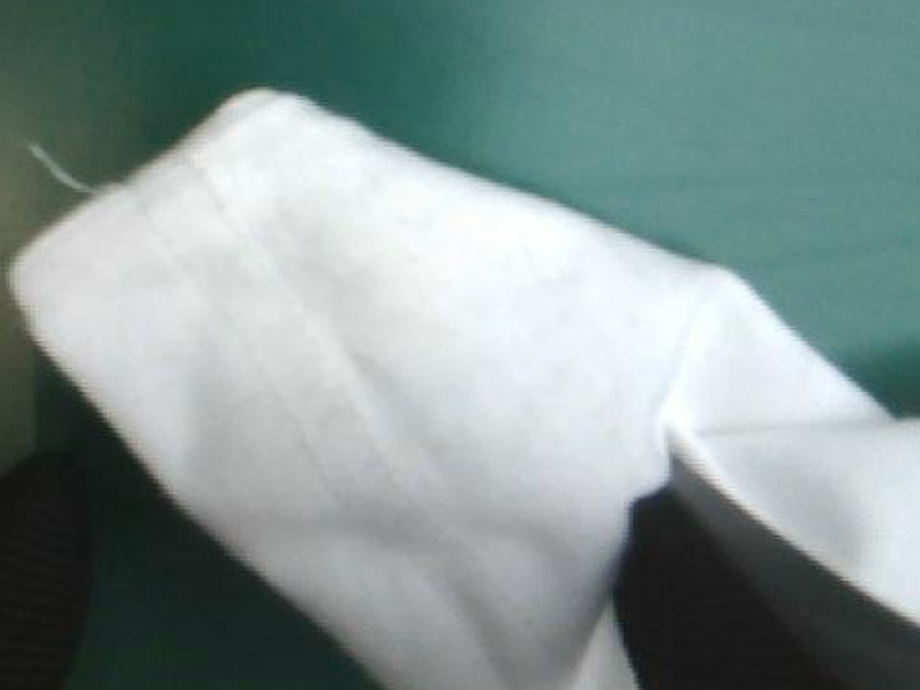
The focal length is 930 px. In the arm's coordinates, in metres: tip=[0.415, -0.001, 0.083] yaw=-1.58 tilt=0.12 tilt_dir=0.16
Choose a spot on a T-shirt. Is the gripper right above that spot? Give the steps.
T-shirt: at (379, 355)
Where the gripper would land: (362, 517)
Error right in the image ≈ 0.003 m
Error up in the image ≈ 0.023 m
Image right, in the arm's axes = (cos(yaw), sin(yaw)) = (cos(-1.58), sin(-1.58)) = (-0.009, -1.000)
Image up, in the arm's axes = (-sin(yaw), cos(yaw)) = (1.000, -0.009)
Move = error right · image right + error up · image up = 0.003 · (-0.009, -1.000) + 0.023 · (1.000, -0.009) = (0.023, -0.003) m
New position = tip + move = (0.415, -0.001) + (0.023, -0.003) = (0.438, -0.004) m
Distance to move = √(0.023² + (-0.003)²) = 0.023 m
Lined up (within 0.02 m)? 0.023 ≥ 0.02, so no
